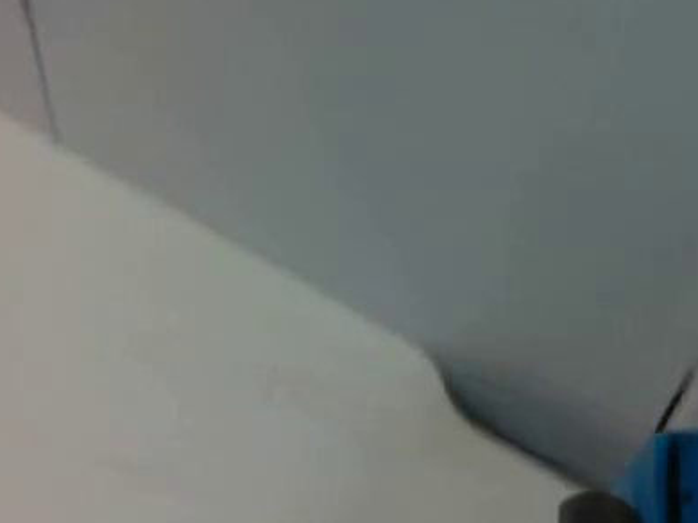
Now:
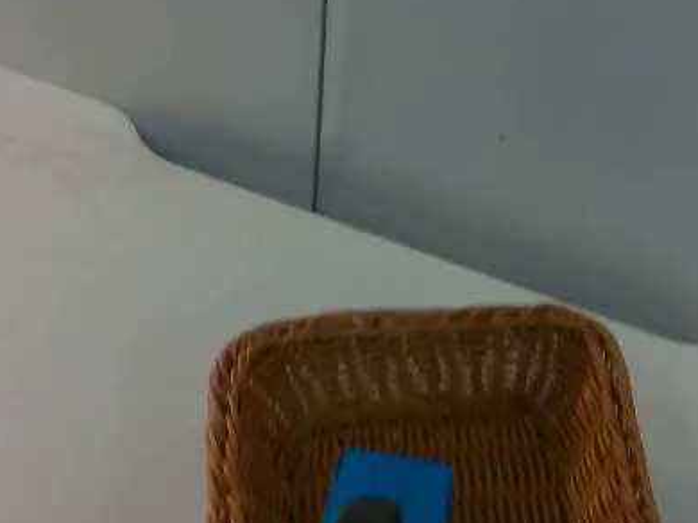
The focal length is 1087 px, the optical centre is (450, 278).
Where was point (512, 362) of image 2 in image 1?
out of view
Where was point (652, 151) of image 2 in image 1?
out of view
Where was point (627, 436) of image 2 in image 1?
out of view
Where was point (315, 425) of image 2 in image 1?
out of view
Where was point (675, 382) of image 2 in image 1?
out of view
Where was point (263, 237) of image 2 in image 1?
out of view
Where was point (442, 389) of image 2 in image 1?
out of view
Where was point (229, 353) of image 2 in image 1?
out of view
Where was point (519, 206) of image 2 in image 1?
out of view
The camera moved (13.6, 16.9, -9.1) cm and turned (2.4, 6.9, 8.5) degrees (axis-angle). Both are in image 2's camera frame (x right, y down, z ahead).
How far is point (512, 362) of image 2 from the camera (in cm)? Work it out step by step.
In image 1: out of view, so can't triangulate
Estimated depth ≈ 54.7 cm
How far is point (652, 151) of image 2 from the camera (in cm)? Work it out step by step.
In image 1: out of view, so can't triangulate
Estimated depth ≈ 57.3 cm
